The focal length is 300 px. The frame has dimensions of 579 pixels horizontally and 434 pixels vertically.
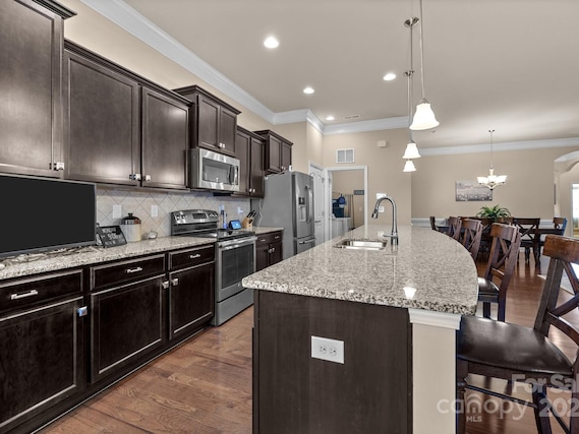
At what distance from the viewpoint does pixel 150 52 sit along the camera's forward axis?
3.01 m

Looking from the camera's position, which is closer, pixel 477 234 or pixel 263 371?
pixel 263 371

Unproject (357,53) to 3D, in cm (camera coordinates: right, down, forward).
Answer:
(79, -190, 344)

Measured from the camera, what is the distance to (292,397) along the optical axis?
3.46 ft

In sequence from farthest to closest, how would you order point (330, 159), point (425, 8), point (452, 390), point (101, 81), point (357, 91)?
point (330, 159), point (357, 91), point (425, 8), point (101, 81), point (452, 390)

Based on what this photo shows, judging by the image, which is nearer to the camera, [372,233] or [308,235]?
[372,233]

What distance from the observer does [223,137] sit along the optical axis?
11.0ft

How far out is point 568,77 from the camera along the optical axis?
408 centimetres

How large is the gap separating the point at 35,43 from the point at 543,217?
33.3ft

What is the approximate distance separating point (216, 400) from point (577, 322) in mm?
3424

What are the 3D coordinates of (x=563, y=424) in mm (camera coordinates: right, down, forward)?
(991, 751, 1067)

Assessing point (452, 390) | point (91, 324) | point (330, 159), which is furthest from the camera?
point (330, 159)

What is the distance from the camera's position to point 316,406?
102 cm

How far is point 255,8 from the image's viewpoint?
2654mm

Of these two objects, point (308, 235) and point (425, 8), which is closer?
point (425, 8)

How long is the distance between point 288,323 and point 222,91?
3852 mm

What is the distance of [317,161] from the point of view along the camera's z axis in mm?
6020

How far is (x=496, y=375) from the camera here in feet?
3.63

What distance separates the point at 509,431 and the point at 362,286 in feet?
4.39

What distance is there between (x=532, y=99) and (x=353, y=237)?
4574mm

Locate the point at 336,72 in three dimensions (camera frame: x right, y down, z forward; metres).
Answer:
(0.62, -1.91, 3.91)

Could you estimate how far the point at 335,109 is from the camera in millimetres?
5265

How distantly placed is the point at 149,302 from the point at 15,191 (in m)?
1.04
